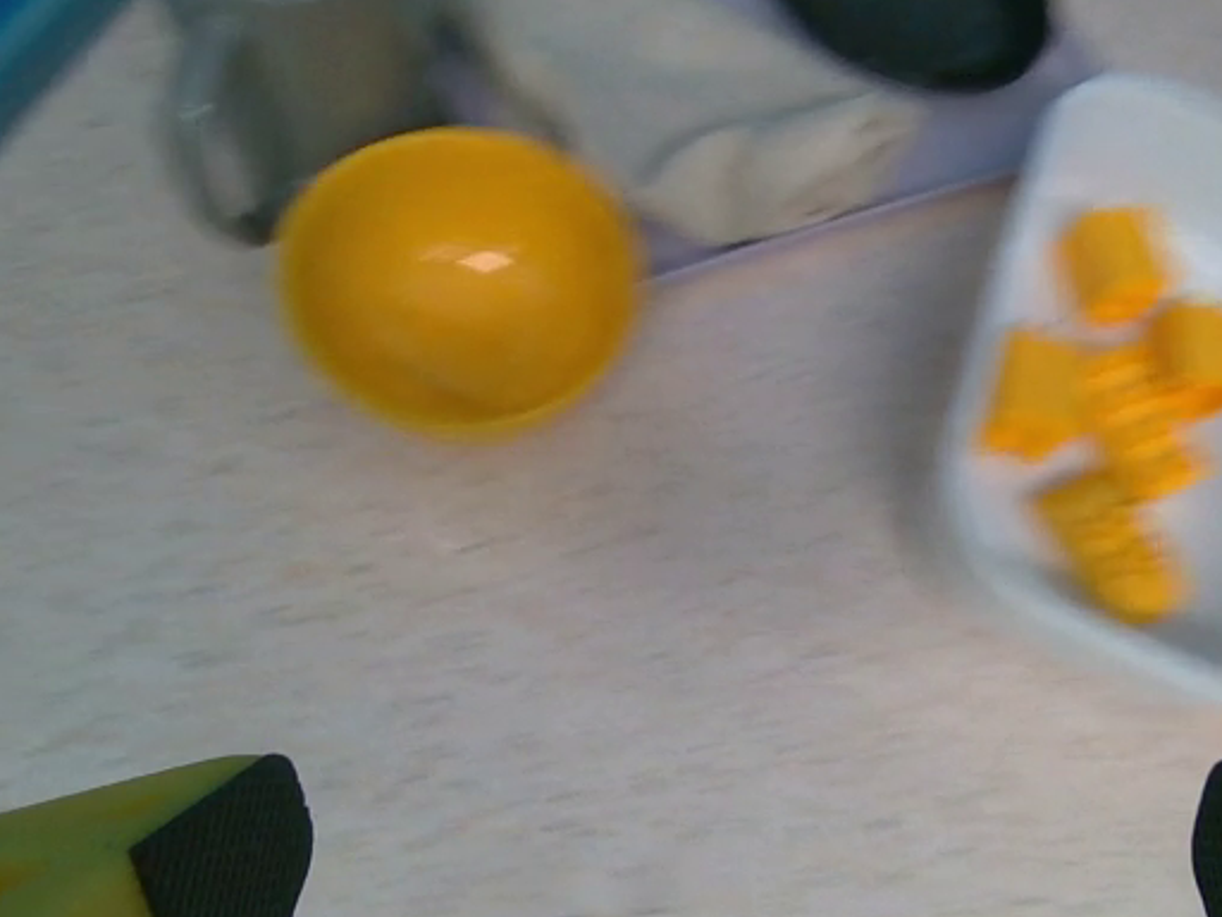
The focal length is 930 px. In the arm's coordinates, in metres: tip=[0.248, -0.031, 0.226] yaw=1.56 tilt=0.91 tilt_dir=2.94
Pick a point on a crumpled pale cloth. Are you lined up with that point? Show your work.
Crumpled pale cloth: at (690, 113)
Where the gripper would land if it went straight down: (587, 851)
Error right in the image ≈ 0.019 m
Error up in the image ≈ 0.274 m
Image right, in the arm's axes = (cos(yaw), sin(yaw)) = (cos(1.56), sin(1.56)) = (0.011, 1.000)
Image up, in the arm's axes = (-sin(yaw), cos(yaw)) = (-1.000, 0.011)
Move = error right × image right + error up × image up = 0.019 × (0.011, 1.000) + 0.274 × (-1.000, 0.011) = (-0.274, 0.022) m
Goal = tip + move = (0.248, -0.031) + (-0.274, 0.022) = (-0.026, -0.009) m
Distance to move = √((-0.274)² + 0.022²) = 0.275 m
Lined up (within 0.02 m)? 0.275 ≥ 0.02, so no
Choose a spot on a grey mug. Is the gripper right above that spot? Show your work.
Grey mug: at (285, 17)
Where the gripper would land if it went straight down: (587, 851)
Error right in the image ≈ -0.106 m
Error up in the image ≈ 0.208 m
Image right, in the arm's axes = (cos(yaw), sin(yaw)) = (cos(1.56), sin(1.56)) = (0.011, 1.000)
Image up, in the arm's axes = (-sin(yaw), cos(yaw)) = (-1.000, 0.011)
Move = error right × image right + error up × image up = -0.106 × (0.011, 1.000) + 0.208 × (-1.000, 0.011) = (-0.209, -0.104) m
Goal = tip + move = (0.248, -0.031) + (-0.209, -0.104) = (0.039, -0.135) m
Distance to move = √((-0.209)² + (-0.104)²) = 0.233 m
Lined up (within 0.02 m)? 0.233 ≥ 0.02, so no
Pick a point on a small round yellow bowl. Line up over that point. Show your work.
Small round yellow bowl: at (459, 273)
Where the gripper would land if it went straight down: (587, 851)
Error right in the image ≈ -0.061 m
Error up in the image ≈ 0.189 m
Image right, in the arm's axes = (cos(yaw), sin(yaw)) = (cos(1.56), sin(1.56)) = (0.011, 1.000)
Image up, in the arm's axes = (-sin(yaw), cos(yaw)) = (-1.000, 0.011)
Move = error right × image right + error up × image up = -0.061 × (0.011, 1.000) + 0.189 × (-1.000, 0.011) = (-0.190, -0.059) m
Goal = tip + move = (0.248, -0.031) + (-0.190, -0.059) = (0.058, -0.090) m
Distance to move = √((-0.190)² + (-0.059)²) = 0.199 m
Lined up already (within 0.02 m)? 0.199 ≥ 0.02, so no
